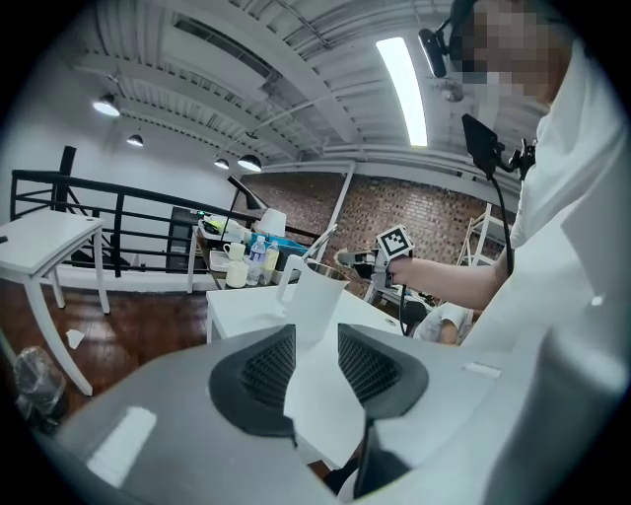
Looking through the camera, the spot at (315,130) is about 8 feet away.
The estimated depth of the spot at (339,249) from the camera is 9 feet.
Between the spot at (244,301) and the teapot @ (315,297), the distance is 1 foot.
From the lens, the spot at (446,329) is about 2 feet away.
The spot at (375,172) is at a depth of 8 feet.
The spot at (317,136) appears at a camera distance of 9 feet.
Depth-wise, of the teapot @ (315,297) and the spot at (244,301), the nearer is the teapot @ (315,297).
